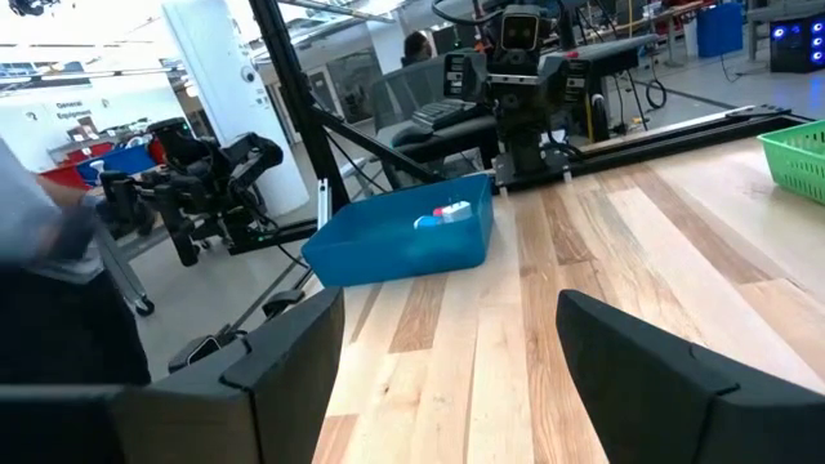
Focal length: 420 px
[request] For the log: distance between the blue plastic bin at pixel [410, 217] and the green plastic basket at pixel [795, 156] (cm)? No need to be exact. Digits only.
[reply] 49
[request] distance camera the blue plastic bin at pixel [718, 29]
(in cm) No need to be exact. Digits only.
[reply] 486
